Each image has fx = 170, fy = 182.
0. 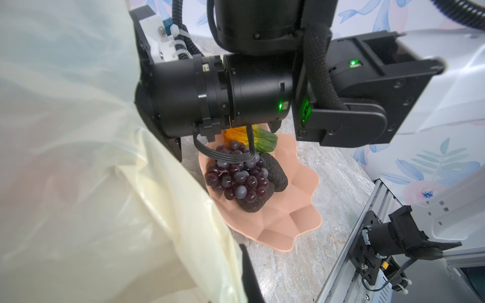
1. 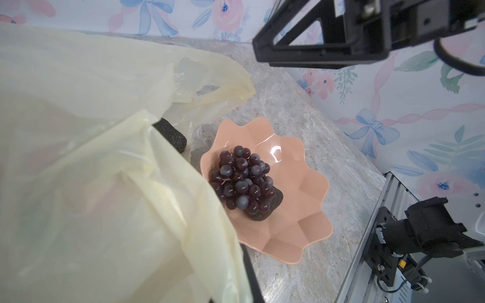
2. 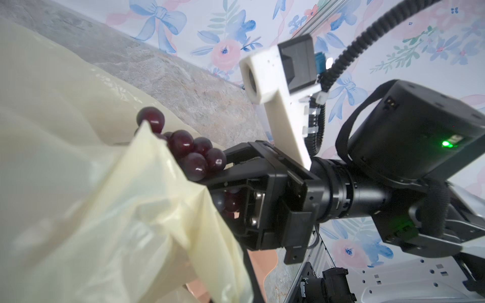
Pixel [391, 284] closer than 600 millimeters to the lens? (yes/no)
Yes.
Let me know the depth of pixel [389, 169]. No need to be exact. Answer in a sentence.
The camera sees pixel [389, 169] at a depth of 126 millimeters.
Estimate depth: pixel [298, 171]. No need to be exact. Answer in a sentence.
The distance from the camera to pixel [298, 171] is 120 millimeters.
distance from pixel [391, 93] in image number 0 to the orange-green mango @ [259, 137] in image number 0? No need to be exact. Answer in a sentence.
Measured point to point, pixel [391, 93] in image number 0 and the orange-green mango @ [259, 137] in image number 0 are 247 millimeters apart.
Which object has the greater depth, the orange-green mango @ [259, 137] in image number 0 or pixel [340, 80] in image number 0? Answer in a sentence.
Between the orange-green mango @ [259, 137] in image number 0 and pixel [340, 80] in image number 0, the one lying at greater depth is the orange-green mango @ [259, 137] in image number 0.
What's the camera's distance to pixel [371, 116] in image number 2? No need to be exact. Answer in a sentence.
Measured from the camera, pixel [371, 116] in image number 2 is 140 millimeters away.
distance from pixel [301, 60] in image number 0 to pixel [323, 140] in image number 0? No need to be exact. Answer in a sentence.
The distance of pixel [301, 60] in image number 0 from pixel [323, 140] in image number 0 is about 49 millimeters.
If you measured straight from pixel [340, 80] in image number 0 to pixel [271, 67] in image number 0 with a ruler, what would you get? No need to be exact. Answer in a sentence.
Taking depth into account, pixel [340, 80] in image number 0 and pixel [271, 67] in image number 0 are 41 millimeters apart.
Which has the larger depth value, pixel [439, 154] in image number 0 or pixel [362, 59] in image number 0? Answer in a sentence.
Out of pixel [439, 154] in image number 0 and pixel [362, 59] in image number 0, the one further from the camera is pixel [439, 154] in image number 0.
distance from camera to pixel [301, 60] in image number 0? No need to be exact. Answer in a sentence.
The distance between the lens and pixel [301, 60] in image number 0 is 101 millimeters.
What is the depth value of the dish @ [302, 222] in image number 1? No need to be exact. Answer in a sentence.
Relative to the camera, the dish @ [302, 222] in image number 1 sits at a depth of 312 millimeters.
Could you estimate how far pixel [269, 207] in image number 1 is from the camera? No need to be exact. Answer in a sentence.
The camera depth at pixel [269, 207] in image number 1 is 259 millimeters.
